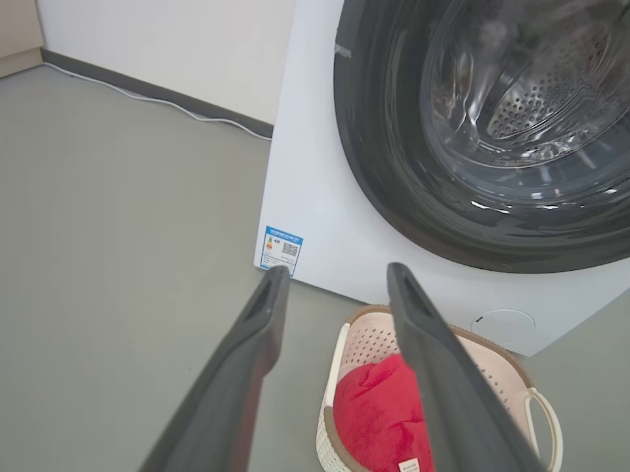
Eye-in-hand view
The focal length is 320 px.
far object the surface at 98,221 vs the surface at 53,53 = surface at 53,53
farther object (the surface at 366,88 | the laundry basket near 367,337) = laundry basket near 367,337
